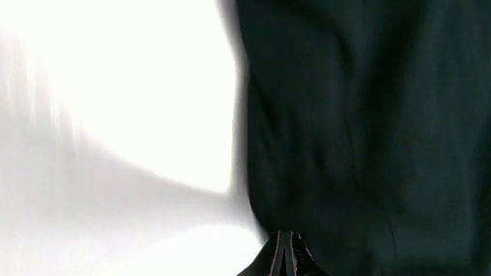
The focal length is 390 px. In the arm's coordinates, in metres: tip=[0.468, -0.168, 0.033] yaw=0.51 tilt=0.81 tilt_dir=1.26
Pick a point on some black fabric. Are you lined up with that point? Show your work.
Black fabric: pixel (397, 74)
Going straight down, the gripper lands at: (248, 223)
Offset right in the picture ~ 0.074 m
Offset up in the picture ~ 0.057 m
Picture right, in the arm's axes = (cos(yaw), sin(yaw)) = (cos(0.51), sin(0.51)) = (0.873, 0.488)
Picture up, in the arm's axes = (-sin(yaw), cos(yaw)) = (-0.488, 0.873)
Move = offset right * picture right + offset up * picture up = 0.074 * (0.873, 0.488) + 0.057 * (-0.488, 0.873) = (0.037, 0.086) m
Target = tip + move = (0.468, -0.168) + (0.037, 0.086) = (0.505, -0.082) m
Length of the move = sqrt(0.037**2 + 0.086**2) = 0.094 m
Lined up (within 0.02 m)? 0.094 >= 0.02, so no
